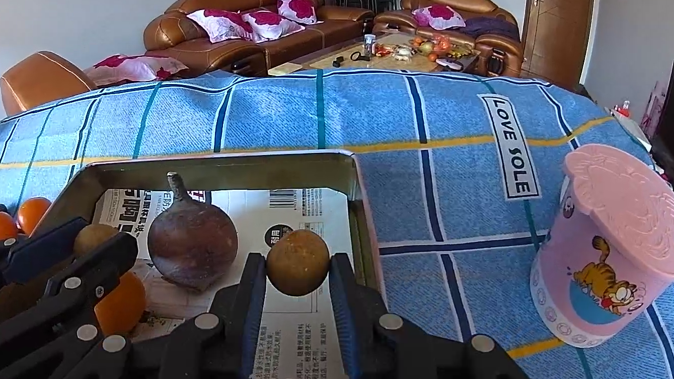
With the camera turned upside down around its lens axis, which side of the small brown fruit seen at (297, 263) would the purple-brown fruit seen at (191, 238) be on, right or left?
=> right
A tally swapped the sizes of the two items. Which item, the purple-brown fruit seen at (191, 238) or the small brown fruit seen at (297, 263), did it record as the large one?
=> the small brown fruit
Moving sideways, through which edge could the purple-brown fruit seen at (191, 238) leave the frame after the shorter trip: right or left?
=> left
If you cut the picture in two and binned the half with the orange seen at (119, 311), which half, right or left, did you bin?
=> left
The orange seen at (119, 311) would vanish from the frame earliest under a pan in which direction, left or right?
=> right
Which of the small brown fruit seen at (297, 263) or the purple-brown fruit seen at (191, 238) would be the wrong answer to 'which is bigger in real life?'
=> the small brown fruit
